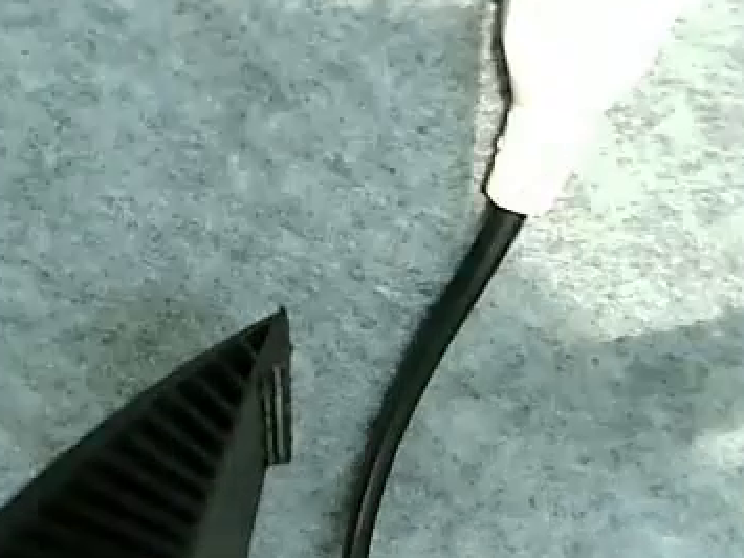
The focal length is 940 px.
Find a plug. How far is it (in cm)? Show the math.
Location: (594, 1)
Edges: (503, 13), (672, 20)
Size in the image = √((672 - 503)² + (20 - 13)²) = 169 px
True size ≈ 2.2 cm
Depth = focal length × true size / size in the image = 940 × 2.2 / 169 = 12.2 cm
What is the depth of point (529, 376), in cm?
16.1
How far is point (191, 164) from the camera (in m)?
0.146
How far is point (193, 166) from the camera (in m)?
0.147
